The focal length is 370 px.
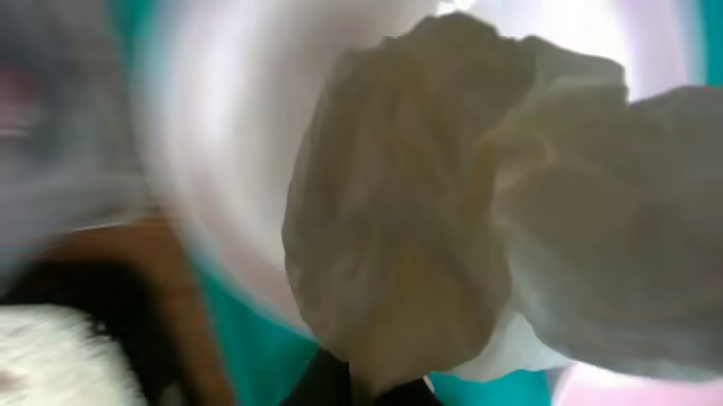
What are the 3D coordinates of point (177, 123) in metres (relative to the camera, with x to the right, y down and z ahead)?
(-0.071, -0.031, 0.140)

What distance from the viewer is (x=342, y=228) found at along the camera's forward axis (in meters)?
0.086

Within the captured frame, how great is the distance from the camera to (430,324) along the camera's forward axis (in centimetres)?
7.7

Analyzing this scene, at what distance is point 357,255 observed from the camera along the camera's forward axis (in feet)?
0.276

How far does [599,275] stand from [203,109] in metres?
0.138

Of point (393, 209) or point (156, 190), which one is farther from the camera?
point (156, 190)

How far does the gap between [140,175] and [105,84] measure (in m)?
0.042

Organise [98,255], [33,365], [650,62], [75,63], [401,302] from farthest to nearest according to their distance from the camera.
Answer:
[33,365], [98,255], [75,63], [650,62], [401,302]

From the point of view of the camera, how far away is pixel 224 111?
0.145 m

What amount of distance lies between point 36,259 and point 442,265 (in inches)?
9.05

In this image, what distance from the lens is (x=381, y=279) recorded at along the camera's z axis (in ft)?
0.266

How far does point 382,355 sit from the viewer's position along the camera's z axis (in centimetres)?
6.8

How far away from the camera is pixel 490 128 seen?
0.084 m

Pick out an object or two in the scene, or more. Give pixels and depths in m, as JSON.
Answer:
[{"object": "crumpled white napkin", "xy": [452, 192], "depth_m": 0.083}]

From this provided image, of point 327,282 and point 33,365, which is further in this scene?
point 33,365

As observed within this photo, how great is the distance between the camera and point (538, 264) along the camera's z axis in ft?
0.268

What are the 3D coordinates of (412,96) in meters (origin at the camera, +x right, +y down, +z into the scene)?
(0.012, -0.025, 0.087)

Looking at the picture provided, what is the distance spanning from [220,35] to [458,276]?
114mm
